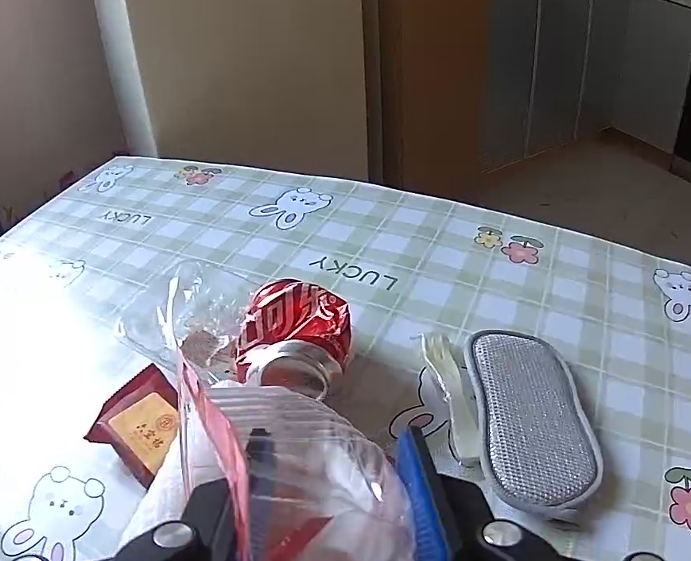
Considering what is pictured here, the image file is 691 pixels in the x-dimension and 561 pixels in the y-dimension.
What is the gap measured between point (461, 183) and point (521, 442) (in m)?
1.084

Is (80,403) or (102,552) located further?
(80,403)

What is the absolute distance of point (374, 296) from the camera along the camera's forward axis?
1.522 ft

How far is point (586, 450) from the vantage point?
0.300 m

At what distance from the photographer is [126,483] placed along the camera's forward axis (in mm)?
314

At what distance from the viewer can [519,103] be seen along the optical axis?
1.454 meters

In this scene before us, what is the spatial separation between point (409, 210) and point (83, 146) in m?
1.139

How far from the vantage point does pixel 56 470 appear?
0.321 meters

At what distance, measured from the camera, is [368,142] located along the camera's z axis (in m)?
1.111

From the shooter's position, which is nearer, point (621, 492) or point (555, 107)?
point (621, 492)

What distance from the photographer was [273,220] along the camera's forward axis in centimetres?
58.6

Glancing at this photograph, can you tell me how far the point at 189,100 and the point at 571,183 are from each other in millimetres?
1385

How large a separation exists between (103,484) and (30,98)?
124.7cm

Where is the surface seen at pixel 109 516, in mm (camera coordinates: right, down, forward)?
(-170, 167, 292)

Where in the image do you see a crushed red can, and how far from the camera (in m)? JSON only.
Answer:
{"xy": [296, 323], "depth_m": 0.348}

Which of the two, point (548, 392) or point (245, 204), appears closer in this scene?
point (548, 392)

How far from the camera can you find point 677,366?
0.372 meters

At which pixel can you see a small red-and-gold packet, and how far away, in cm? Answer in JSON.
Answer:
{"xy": [141, 423], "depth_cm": 31.7}

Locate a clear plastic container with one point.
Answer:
(192, 307)

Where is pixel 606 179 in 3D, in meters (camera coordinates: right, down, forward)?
(1.009, -0.411, 1.687)
